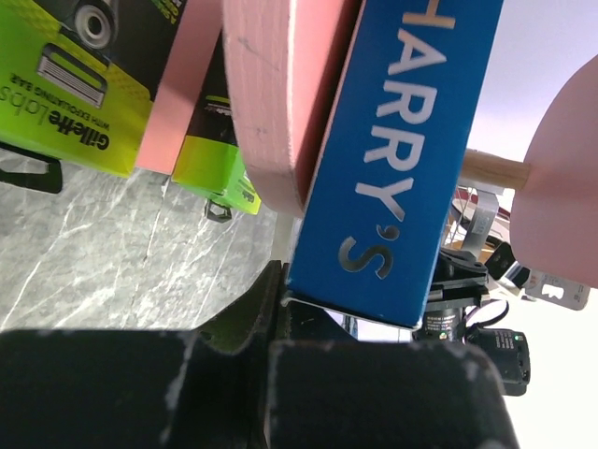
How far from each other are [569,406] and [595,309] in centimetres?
83.0

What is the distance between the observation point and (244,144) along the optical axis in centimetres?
9.3

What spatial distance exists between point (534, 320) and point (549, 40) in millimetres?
666

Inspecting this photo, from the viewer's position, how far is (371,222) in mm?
93

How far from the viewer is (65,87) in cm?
15.1

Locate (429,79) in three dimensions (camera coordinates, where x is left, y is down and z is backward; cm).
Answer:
(-3.4, -3.8, -9.4)

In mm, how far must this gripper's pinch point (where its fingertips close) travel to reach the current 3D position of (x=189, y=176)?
203

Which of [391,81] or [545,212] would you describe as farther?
[545,212]

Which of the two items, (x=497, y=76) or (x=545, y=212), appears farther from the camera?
(x=497, y=76)

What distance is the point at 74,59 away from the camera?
15.2 centimetres

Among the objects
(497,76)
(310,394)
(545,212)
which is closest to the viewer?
(310,394)

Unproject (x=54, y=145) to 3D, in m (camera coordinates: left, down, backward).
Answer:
(0.102, -0.034, -0.151)

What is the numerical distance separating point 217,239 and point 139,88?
1.134 ft

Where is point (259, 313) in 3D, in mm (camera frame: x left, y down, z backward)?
(9, 21, -90)

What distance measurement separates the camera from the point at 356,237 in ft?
0.307

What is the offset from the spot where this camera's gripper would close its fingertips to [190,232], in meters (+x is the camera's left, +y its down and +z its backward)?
(0.124, -0.011, -0.294)

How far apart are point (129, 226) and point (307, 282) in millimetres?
288

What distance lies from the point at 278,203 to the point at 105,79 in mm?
116

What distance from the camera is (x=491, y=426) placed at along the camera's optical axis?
29 millimetres

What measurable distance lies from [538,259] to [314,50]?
0.301 meters

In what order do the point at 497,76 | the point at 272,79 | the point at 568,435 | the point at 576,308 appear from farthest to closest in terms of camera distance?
the point at 568,435, the point at 497,76, the point at 576,308, the point at 272,79

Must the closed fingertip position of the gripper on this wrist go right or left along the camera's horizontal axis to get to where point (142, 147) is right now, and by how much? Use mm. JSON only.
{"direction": "left", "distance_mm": 114}

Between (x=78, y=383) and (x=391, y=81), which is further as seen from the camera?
(x=391, y=81)

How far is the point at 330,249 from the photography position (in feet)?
0.311

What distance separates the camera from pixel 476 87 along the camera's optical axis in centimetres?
9.1

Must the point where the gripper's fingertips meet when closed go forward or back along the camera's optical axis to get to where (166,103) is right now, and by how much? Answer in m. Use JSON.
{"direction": "forward", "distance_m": 0.144}

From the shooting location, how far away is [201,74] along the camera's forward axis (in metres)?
0.324
